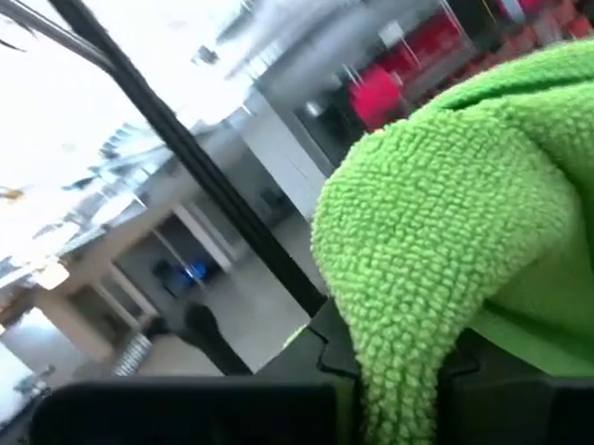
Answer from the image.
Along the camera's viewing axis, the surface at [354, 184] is 0.08 metres out.
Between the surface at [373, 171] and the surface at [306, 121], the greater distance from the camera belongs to the surface at [306, 121].
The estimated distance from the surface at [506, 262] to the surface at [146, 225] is 5.47 metres.
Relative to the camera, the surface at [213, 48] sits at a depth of 4.16 metres.
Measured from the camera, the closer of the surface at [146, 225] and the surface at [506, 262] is the surface at [506, 262].
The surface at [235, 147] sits 5.02 metres from the camera.
